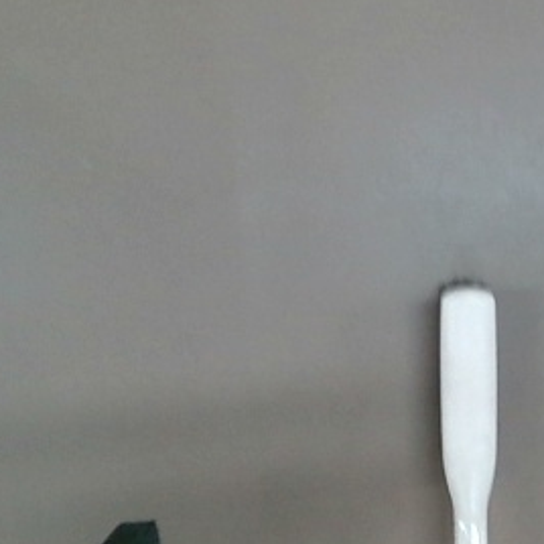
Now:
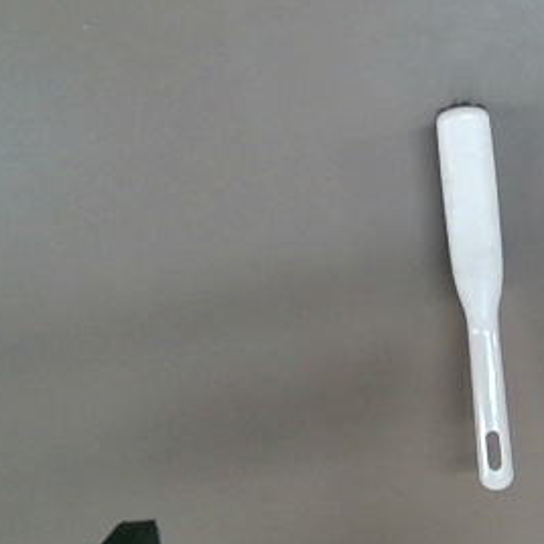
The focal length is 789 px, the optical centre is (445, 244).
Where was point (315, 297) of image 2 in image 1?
[291, 473]
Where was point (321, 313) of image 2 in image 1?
[296, 491]
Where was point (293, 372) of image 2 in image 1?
out of view
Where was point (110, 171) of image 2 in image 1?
[86, 320]
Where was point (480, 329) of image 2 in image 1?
[467, 523]
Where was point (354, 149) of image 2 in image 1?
[349, 318]
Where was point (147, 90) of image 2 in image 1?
[139, 240]
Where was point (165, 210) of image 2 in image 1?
[140, 366]
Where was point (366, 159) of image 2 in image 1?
[361, 330]
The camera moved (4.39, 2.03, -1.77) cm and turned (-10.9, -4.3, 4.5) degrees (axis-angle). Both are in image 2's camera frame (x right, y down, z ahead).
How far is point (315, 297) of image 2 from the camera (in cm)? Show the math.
Match in image 1: (291, 473)
Lens distortion: small
Without the rotation = (291, 473) rotated by (10.9, 4.3, -4.5) degrees = (368, 324)
Parallax in x = 368 - 315 = 53 px
Pixels from centre = 368 - 445 = -77 px
Depth = (focal length × move right - pixels from centre × move ahead) / parallax = (789 × 4.39 - (-77) × (-1.77)) / 53 = (3463.71 - 136.29) / 53 = 3327.42 / 53 = 62.8 cm
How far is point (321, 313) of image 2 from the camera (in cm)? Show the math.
Match in image 1: (296, 491)
Lens distortion: small
Without the rotation = (296, 491) rotated by (10.9, 4.3, -4.5) degrees = (374, 340)
Parallax in x = 374 - 321 = 53 px
Pixels from centre = 374 - 445 = -71 px
Depth = (focal length × move right - pixels from centre × move ahead) / parallax = (789 × 4.39 - (-71) × (-1.77)) / 53 = (3463.71 - 125.67) / 53 = 3338.04 / 53 = 63.0 cm
